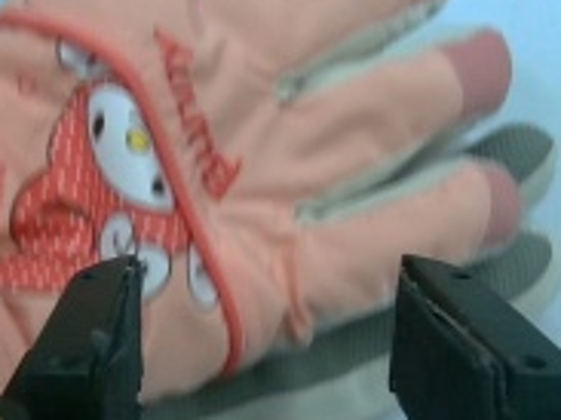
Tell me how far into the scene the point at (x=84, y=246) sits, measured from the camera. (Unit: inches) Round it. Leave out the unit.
6

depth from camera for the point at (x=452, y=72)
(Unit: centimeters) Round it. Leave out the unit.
18

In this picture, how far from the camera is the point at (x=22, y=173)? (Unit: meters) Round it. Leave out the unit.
0.16

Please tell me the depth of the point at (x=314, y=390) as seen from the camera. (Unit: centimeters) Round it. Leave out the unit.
18

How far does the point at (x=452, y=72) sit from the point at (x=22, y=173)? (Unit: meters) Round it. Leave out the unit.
0.11

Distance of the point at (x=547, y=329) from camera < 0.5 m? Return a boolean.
true

